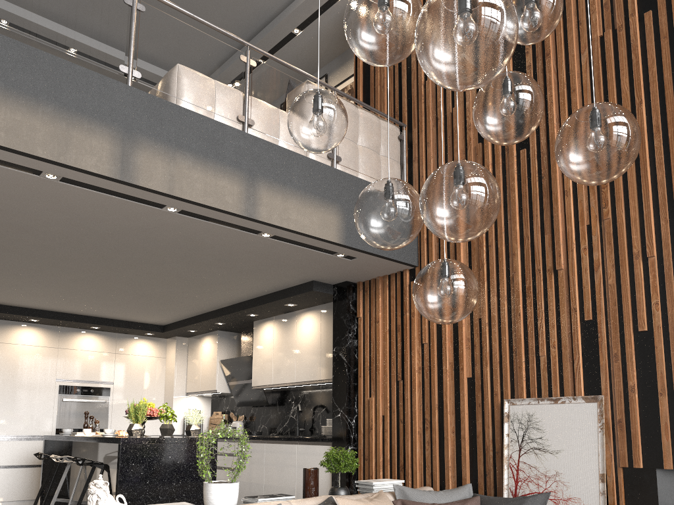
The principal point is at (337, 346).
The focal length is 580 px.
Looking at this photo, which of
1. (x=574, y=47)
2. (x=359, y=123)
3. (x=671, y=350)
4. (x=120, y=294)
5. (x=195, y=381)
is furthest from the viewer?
(x=195, y=381)

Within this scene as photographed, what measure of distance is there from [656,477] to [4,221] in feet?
15.0

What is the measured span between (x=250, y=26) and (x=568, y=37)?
411 cm

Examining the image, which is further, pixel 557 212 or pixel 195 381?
pixel 195 381

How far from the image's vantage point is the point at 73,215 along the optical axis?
12.7ft

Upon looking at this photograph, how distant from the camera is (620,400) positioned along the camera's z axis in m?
3.63

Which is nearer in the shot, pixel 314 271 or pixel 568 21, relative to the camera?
pixel 568 21

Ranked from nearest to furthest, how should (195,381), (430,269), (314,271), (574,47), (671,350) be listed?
(430,269) → (671,350) → (574,47) → (314,271) → (195,381)

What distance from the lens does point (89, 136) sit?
324 cm

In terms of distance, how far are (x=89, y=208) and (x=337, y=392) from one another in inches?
107

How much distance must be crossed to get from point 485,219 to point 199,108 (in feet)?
9.41

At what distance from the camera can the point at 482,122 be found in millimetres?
1962

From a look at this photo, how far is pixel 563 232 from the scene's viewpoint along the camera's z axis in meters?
4.04

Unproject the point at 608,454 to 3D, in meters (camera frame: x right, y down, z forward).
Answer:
(1.72, 0.68, 3.65)

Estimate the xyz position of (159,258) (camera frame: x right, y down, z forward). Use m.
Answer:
(-1.49, -0.74, 4.84)

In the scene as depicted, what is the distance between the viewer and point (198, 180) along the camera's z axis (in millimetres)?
3670

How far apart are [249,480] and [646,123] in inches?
198

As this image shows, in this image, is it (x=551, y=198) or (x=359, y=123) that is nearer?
(x=551, y=198)

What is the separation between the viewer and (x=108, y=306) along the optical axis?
265 inches

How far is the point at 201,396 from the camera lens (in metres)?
8.41

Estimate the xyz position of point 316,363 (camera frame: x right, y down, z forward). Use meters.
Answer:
(-0.21, 0.18, 6.07)

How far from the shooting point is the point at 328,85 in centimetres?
463

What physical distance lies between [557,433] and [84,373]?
20.1 ft
